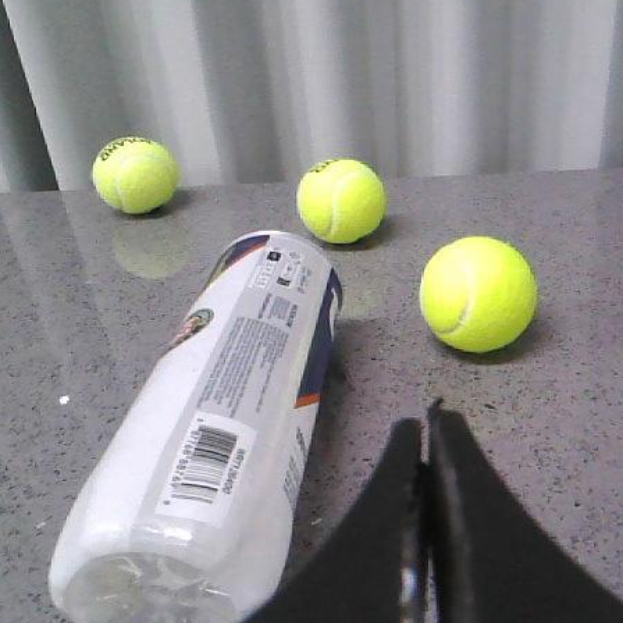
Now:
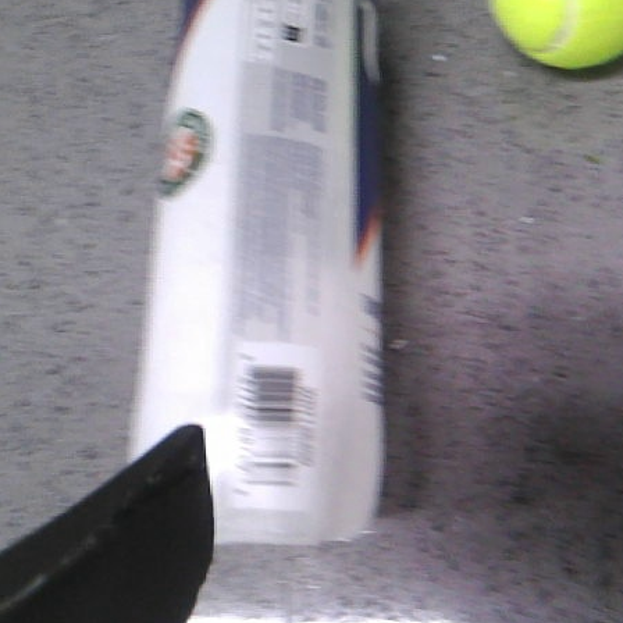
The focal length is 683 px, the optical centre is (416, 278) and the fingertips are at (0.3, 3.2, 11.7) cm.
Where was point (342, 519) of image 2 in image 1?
[244, 564]
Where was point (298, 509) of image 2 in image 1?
[209, 523]
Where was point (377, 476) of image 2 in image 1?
[280, 553]
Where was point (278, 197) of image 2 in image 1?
[249, 346]
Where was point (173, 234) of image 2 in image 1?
[165, 363]
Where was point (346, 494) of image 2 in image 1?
[253, 543]
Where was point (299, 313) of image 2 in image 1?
[247, 406]
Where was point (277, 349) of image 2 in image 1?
[224, 421]
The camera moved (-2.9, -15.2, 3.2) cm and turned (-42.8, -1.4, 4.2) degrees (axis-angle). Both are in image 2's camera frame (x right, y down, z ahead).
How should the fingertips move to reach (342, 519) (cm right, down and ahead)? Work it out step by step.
Match in image 1: (244, 564)
Lens distortion: small
Corrected for the turn = (244, 564) rotated by (42.8, 1.4, -4.2) degrees = (268, 40)
Parallax in y = 40 - 519 = -479 px
Pixels from centre = 40 - 278 = -238 px
Depth = (focal length · move down - pixels from centre · move ahead) / parallax = (683 · (-15.2) - (-238) · 3.2) / (-479) = (-10381.6 - (-761.6)) / (-479) = -9620 / (-479) = 20.1 cm
Right of the camera = (x - centre x) · depth / focal length = (342 - 416) · 20.1 / 683 = -2.2 cm
Down from the camera = (y - centre y) · depth / focal length = (519 - 278) · 20.1 / 683 = 7.1 cm
Offset = (right, down, depth) - fingertips = (-2.2, 7.1, 20.1) - (0.3, 3.2, 11.7) = (-2.5, 3.9, 8.4) cm
Would closing now pinch that exact spot? no
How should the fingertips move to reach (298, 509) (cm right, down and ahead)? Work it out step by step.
Match in image 1: (209, 523)
Lens distortion: small
Corrected for the turn = (209, 523) rotated by (42.8, 1.4, -4.2) degrees = (224, 3)
Parallax in y = 3 - 509 = -506 px
Pixels from centre = 3 - 278 = -275 px
Depth = (focal length · move down - pixels from centre · move ahead) / parallax = (683 · (-15.2) - (-275) · 3.2) / (-506) = (-10381.6 - (-880)) / (-506) = -9501.6 / (-506) = 18.8 cm
Right of the camera = (x - centre x) · depth / focal length = (298 - 416) · 18.8 / 683 = -3.2 cm
Down from the camera = (y - centre y) · depth / focal length = (509 - 278) · 18.8 / 683 = 6.4 cm
Offset = (right, down, depth) - fingertips = (-3.2, 6.4, 18.8) - (0.3, 3.2, 11.7) = (-3.5, 3.2, 7.1) cm
Would closing now pinch that exact spot? no
